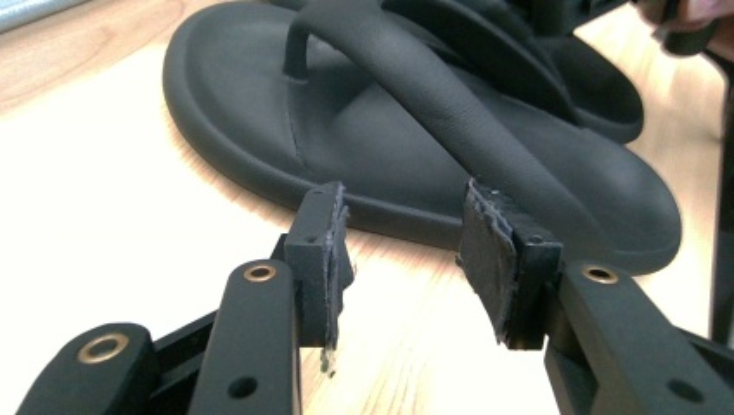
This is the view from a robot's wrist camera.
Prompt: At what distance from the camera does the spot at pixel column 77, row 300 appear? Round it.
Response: 5 in.

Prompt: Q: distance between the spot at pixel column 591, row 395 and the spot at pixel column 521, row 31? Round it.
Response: 7 in.

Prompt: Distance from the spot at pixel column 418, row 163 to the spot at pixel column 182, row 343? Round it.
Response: 5 in.

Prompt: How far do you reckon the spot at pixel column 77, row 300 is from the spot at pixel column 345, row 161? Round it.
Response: 4 in.

